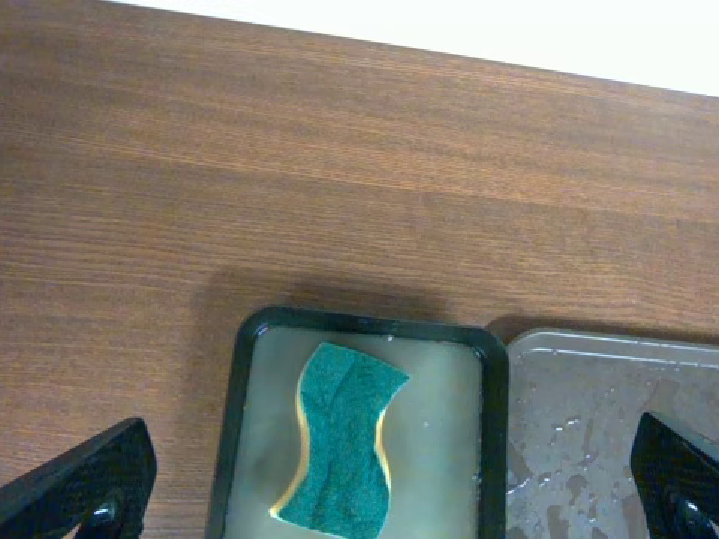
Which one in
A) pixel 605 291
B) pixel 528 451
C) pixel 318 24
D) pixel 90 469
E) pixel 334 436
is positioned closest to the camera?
pixel 90 469

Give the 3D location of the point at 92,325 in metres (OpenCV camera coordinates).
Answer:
(-0.189, 0.040, 0.358)

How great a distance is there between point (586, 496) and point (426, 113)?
1.126ft

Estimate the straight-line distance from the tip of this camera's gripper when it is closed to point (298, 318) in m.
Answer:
0.27

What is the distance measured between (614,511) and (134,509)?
0.37 meters

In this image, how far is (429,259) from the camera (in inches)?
15.66

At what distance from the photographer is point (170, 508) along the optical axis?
0.33 m

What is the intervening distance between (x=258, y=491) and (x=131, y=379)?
0.12 m

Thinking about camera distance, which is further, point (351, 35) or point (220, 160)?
point (351, 35)

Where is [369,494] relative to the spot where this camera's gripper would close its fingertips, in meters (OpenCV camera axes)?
(0.000, 0.110, 0.213)

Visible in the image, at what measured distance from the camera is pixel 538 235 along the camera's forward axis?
0.41m

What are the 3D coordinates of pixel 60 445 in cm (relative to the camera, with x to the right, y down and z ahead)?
(-19.6, 11.6, 33.4)

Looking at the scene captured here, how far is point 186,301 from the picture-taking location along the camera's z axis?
1.212 feet

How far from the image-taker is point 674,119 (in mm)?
467

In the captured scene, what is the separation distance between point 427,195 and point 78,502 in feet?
1.21

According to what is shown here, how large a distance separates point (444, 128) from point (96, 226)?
29.6cm

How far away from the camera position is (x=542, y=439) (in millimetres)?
361

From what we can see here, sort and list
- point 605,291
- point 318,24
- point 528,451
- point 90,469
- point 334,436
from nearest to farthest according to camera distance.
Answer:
point 90,469 < point 334,436 < point 528,451 < point 605,291 < point 318,24

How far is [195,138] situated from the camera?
0.41 m

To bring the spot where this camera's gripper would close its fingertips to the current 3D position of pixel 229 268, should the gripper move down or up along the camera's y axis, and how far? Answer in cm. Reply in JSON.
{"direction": "up", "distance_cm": 3.4}

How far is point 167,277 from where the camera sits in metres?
0.37

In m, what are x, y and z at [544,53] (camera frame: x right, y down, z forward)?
(0.177, -0.208, 0.451)

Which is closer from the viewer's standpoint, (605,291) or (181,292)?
(181,292)

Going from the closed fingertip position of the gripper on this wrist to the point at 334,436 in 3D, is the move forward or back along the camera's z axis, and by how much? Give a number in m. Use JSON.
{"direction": "forward", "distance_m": 0.223}

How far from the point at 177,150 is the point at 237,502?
0.889ft

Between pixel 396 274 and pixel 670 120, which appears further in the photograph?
pixel 670 120

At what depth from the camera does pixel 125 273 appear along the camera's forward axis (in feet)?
1.22
